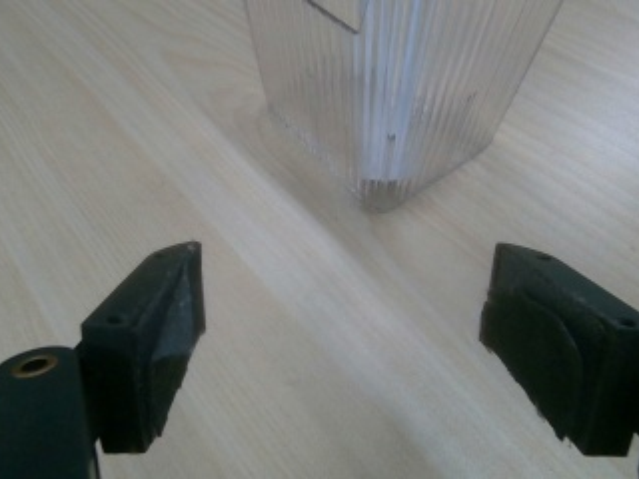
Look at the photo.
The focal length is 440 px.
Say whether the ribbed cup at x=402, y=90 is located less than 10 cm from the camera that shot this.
no
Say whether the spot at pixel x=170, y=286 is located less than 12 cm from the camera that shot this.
yes
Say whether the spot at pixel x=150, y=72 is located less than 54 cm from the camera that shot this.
yes
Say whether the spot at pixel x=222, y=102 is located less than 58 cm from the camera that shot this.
yes
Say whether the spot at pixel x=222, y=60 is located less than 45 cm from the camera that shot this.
yes
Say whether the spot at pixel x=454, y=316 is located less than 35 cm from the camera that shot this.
yes
